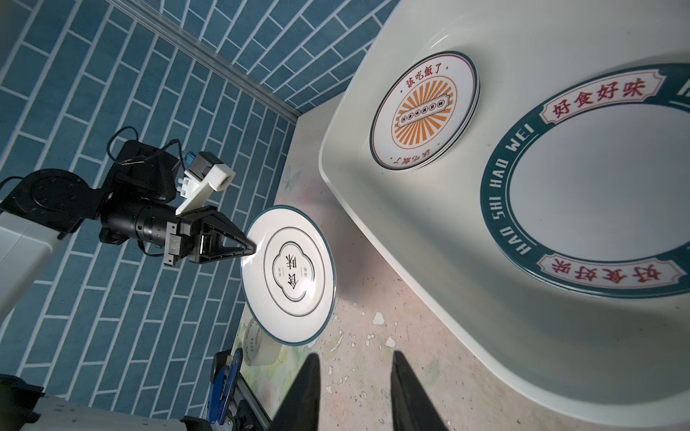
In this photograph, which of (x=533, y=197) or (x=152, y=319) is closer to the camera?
(x=533, y=197)

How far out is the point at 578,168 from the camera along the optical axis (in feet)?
0.756

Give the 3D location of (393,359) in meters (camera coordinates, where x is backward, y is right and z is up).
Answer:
(-0.094, 0.017, -0.049)

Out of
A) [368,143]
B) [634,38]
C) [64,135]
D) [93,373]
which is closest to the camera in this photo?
[634,38]

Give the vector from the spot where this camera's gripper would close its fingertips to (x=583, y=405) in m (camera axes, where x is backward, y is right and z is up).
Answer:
(-0.041, 0.132, -0.044)

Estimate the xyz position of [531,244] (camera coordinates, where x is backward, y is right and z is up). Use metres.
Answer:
(-0.230, 0.171, -0.017)

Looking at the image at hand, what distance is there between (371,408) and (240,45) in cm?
76.3

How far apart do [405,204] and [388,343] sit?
7.43 inches

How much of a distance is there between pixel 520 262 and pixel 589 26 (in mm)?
251

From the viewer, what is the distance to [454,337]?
27.8 cm

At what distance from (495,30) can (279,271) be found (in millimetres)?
433

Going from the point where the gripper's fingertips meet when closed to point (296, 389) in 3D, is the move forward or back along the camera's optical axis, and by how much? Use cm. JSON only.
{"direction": "back", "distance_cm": 1.9}

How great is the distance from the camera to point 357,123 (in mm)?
433

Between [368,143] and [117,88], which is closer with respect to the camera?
[368,143]

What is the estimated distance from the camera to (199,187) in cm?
32.2

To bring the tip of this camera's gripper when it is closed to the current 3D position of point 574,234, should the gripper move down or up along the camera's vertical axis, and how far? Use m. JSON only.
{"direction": "up", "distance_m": 0.043}

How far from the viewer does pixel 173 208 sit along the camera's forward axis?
1.110 feet

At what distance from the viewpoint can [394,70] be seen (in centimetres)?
41.2

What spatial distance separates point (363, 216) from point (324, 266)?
0.078m

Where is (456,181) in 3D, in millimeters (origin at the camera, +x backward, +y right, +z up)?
(-323, 140, 54)

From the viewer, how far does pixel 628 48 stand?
0.232 meters

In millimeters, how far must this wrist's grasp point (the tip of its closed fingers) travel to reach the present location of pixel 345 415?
335

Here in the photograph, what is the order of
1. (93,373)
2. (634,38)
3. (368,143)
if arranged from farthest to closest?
(93,373)
(368,143)
(634,38)

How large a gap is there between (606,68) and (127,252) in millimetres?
871

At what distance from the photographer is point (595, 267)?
19.9cm

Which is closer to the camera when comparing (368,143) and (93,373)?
(368,143)

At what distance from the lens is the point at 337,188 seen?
0.369 metres
